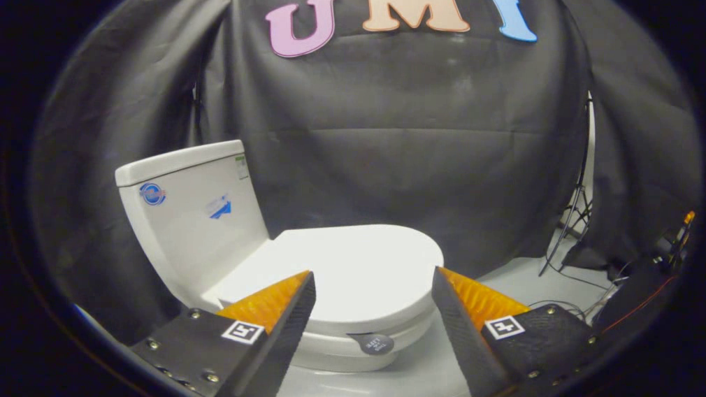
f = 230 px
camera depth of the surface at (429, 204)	27.8in
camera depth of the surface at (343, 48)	23.6in
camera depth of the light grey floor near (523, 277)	24.9in
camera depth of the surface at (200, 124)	27.9in
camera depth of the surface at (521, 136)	21.7in
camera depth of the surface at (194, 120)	26.8in
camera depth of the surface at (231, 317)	3.4in
